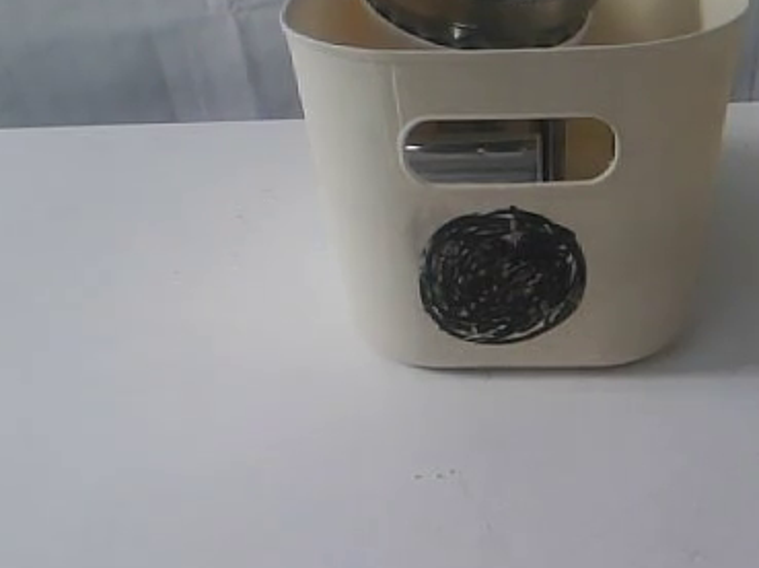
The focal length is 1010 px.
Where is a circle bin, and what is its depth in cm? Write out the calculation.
Location: (566, 270)
Edge pixels: (315, 162), (716, 162)
Span in the image = 716 - 315 = 401 px
Actual span ~ 15.7 cm
Distance = focal length * actual span / span in the image = 1010 * 15.7 / 401 = 39.5 cm
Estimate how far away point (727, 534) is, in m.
0.356
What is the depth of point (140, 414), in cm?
42.9
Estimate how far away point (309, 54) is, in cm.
36.4
